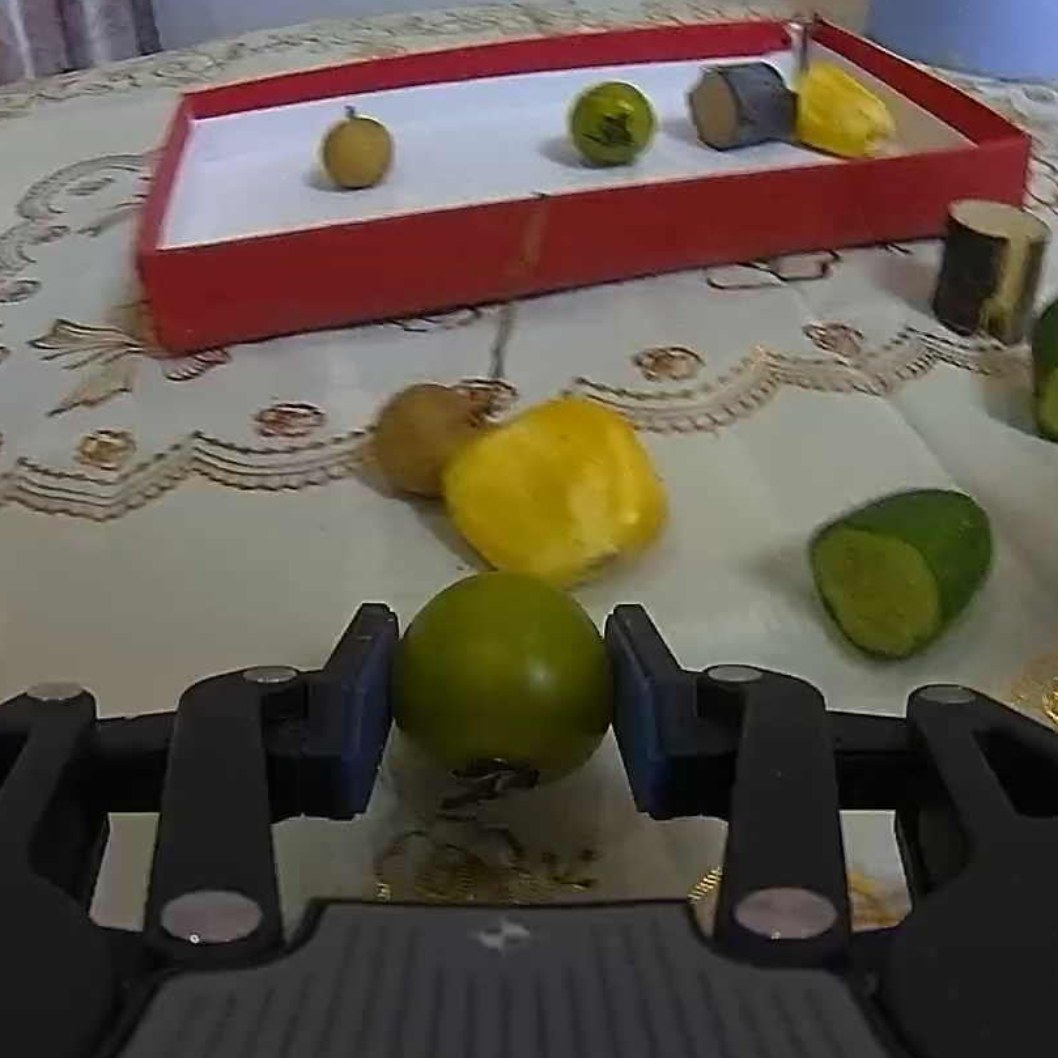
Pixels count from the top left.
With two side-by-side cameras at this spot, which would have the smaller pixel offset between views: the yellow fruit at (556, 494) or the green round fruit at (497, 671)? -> the yellow fruit
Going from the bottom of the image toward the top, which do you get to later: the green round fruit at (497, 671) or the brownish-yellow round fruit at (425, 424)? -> the brownish-yellow round fruit
